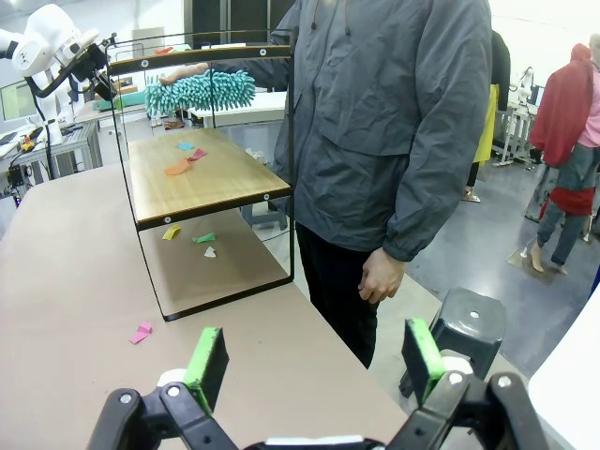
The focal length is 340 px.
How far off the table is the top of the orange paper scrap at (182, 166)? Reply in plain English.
It reaches 16.5 cm.
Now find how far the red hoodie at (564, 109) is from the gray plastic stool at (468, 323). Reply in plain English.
approx 142.1 cm
